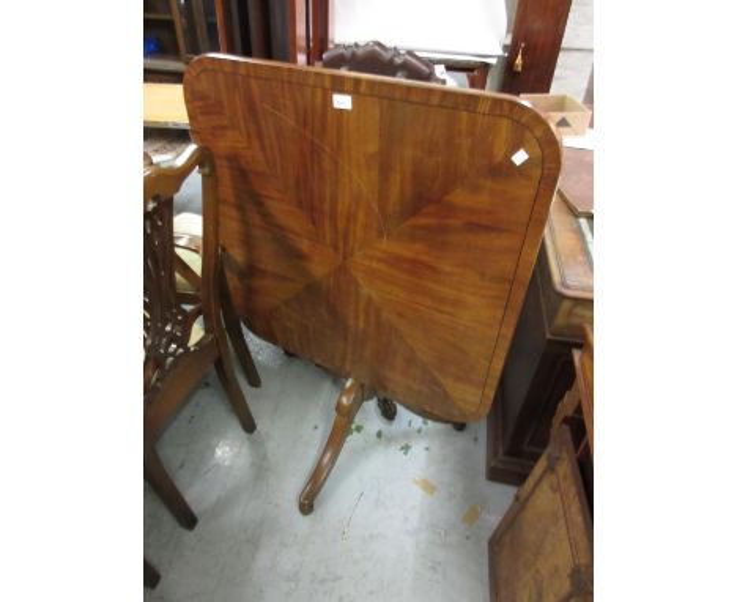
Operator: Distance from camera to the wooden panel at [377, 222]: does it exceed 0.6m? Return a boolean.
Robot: true
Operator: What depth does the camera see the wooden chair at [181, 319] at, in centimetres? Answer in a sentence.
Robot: Measured from the camera, the wooden chair at [181, 319] is 145.5cm away.
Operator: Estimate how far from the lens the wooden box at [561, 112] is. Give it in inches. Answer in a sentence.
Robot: The range from the camera to the wooden box at [561, 112] is 77.5in.
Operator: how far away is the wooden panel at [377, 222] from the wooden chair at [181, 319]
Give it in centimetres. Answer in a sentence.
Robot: The vector from the wooden chair at [181, 319] to the wooden panel at [377, 222] has a length of 60.7cm.
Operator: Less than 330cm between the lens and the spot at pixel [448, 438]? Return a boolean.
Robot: true
